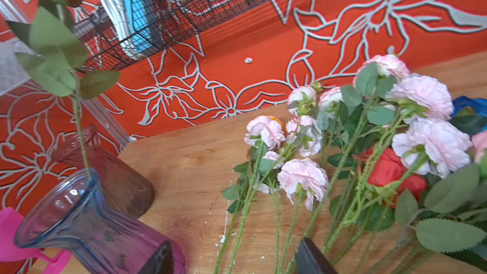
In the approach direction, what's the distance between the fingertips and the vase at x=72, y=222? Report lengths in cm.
11.0cm ahead.
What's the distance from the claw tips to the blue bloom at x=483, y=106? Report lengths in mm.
About 401mm straight-line.
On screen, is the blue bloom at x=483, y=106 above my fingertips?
Yes.
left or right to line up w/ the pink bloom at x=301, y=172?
The pink bloom at x=301, y=172? right.
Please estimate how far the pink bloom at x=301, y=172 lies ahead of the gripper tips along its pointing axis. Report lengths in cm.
About 21.0cm, forward only.
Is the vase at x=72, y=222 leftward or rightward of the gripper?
Confirmed: left.
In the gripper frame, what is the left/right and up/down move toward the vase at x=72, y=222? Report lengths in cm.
In the gripper frame, pointing the fingers straight at the vase at x=72, y=222 calls for a shift of 17.7cm to the left and 11.2cm down.
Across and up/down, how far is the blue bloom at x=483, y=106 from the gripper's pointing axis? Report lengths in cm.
The gripper should go 33.9cm to the right and 2.8cm down.
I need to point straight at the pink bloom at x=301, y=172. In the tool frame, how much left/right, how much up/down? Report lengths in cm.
The in-plane displacement from the gripper axis to the pink bloom at x=301, y=172 amounts to 10.4cm to the right and 12.8cm down.
